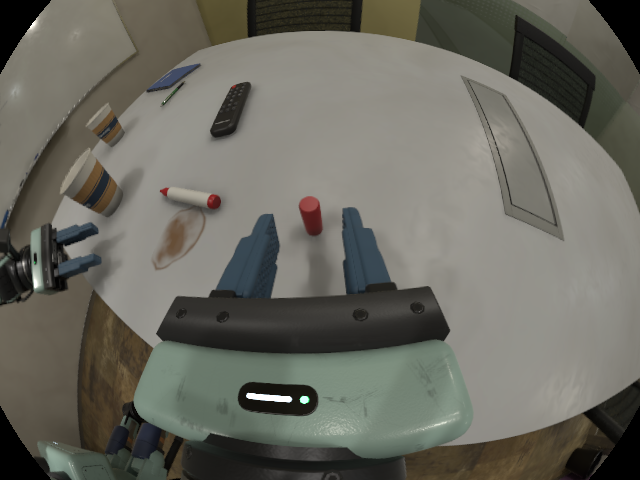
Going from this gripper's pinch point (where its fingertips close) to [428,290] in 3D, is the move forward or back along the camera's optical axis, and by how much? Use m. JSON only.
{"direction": "back", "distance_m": 0.089}

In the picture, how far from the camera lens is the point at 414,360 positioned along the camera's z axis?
0.044 meters

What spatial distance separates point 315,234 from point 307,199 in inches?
1.75

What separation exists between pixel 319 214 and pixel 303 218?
14mm

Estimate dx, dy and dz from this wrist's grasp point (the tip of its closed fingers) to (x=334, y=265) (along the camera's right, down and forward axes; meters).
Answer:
(0.021, 0.033, 0.050)

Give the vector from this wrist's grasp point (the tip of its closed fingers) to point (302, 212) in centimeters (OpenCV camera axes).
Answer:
(-0.7, -1.4, 2.4)

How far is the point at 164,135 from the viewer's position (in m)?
0.331

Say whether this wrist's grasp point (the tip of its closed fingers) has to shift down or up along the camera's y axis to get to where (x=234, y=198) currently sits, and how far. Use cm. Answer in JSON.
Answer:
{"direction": "up", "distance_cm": 4.1}

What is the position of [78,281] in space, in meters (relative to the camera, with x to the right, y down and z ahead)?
(-1.719, 0.295, 0.826)

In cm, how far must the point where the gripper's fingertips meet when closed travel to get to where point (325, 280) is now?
6.5

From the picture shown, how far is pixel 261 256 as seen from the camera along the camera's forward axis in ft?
0.354

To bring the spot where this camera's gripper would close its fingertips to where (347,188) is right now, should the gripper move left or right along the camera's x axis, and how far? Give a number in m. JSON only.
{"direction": "right", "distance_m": 0.038}

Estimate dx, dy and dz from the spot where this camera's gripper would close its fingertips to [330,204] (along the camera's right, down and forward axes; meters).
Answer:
(0.019, -0.029, 0.076)

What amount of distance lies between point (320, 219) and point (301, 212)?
0.076 feet

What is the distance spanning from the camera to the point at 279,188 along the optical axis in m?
0.243

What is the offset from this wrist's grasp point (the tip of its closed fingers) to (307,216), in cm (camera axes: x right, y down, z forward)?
(-0.3, -1.1, 2.6)

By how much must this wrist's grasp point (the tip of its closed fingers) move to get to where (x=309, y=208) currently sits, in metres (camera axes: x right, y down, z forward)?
(-0.001, -0.017, 0.022)

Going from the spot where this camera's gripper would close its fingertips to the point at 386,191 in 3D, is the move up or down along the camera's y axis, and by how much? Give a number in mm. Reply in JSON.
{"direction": "up", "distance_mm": 46}

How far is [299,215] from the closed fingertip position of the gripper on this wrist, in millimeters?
77

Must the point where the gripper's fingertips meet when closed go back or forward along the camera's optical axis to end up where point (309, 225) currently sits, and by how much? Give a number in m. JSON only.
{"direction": "forward", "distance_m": 0.042}
